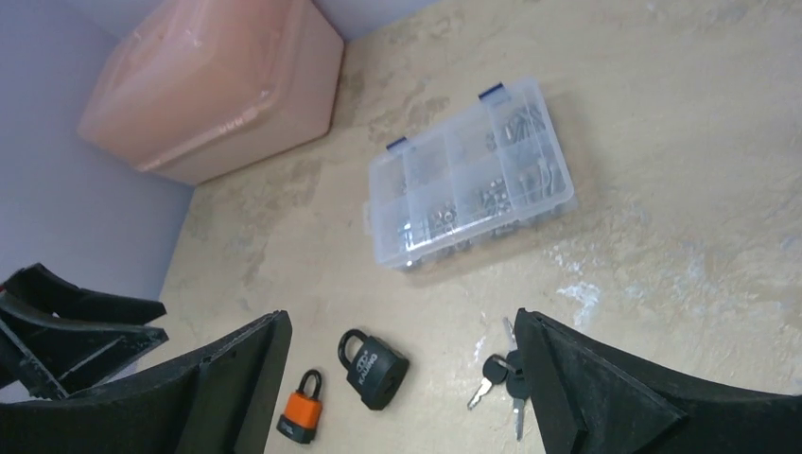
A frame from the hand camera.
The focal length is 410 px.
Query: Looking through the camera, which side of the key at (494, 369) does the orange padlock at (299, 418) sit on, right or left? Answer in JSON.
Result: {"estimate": "left"}
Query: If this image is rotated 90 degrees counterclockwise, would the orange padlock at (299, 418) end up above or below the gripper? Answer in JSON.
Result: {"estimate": "below"}
